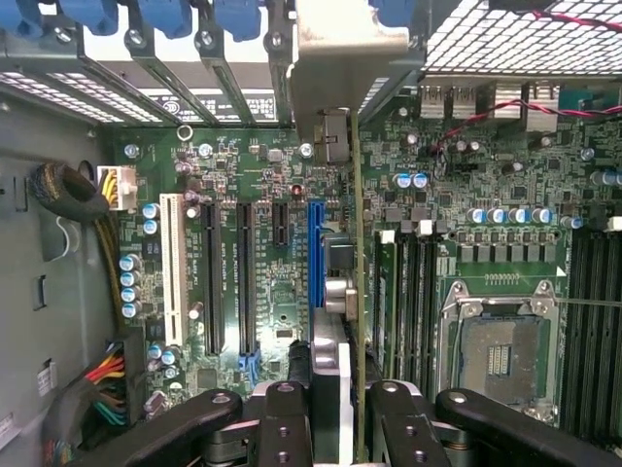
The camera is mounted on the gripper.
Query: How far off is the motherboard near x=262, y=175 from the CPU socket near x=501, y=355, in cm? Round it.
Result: 19cm.
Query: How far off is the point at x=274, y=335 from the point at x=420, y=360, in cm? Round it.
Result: 9cm.
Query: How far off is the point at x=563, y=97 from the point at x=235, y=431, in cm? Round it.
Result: 24cm.
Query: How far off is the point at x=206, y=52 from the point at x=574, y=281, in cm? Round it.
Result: 25cm.
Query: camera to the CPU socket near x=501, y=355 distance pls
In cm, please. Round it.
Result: 24cm.
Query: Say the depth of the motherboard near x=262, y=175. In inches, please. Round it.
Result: 9in.
